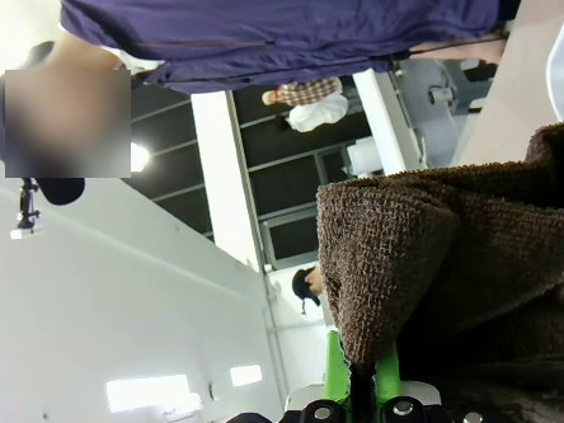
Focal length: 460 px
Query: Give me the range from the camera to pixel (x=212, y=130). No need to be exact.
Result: That's 6.25 meters.
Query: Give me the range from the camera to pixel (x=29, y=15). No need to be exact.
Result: That's 3.59 meters.
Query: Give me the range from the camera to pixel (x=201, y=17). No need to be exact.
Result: That's 0.57 meters.
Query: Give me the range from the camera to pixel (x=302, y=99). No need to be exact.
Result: That's 4.74 meters.
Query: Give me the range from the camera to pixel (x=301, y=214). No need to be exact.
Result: That's 6.21 meters.
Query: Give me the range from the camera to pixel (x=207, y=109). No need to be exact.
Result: That's 6.32 meters.
